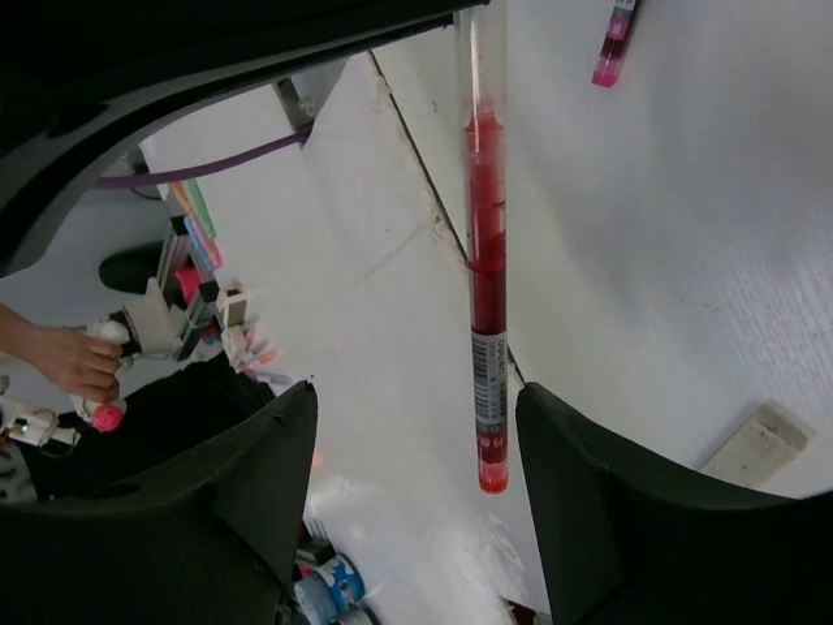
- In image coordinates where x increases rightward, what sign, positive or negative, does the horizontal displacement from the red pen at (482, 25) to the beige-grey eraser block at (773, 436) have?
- positive
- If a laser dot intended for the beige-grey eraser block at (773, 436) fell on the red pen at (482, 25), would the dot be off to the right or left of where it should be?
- left
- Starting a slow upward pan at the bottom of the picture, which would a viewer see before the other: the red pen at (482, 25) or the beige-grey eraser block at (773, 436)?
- the beige-grey eraser block
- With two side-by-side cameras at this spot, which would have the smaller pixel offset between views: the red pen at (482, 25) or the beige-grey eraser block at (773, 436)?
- the beige-grey eraser block
